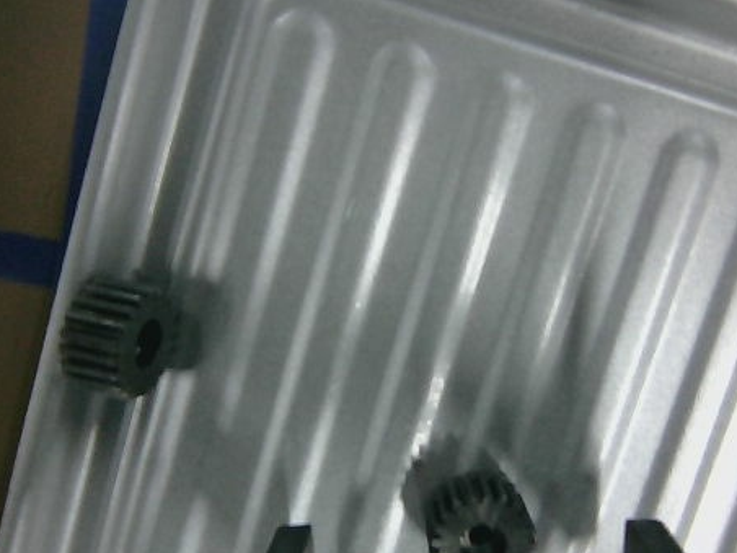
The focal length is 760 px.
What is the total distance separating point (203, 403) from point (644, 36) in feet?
0.378

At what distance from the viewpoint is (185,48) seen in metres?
0.148

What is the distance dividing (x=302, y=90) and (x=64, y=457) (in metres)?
0.087

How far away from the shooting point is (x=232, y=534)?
16.2 centimetres

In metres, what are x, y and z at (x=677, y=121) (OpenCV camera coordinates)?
(0.062, -0.031, 0.149)

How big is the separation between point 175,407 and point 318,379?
30mm

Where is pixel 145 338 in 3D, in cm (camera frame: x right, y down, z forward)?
(-4.2, 1.2, 14.6)

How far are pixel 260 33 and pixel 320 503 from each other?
0.096m

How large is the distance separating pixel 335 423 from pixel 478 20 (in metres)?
0.086

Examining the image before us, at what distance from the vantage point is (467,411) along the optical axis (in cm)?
15.8

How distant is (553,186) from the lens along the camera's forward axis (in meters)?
0.151

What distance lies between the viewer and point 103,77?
153 millimetres

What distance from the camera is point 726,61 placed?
146mm

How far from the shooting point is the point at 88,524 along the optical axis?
16.1cm

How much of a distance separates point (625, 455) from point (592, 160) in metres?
0.062

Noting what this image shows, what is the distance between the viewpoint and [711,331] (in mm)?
154

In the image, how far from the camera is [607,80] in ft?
0.486

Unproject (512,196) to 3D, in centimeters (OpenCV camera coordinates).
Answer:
(2.9, -1.6, 15.2)
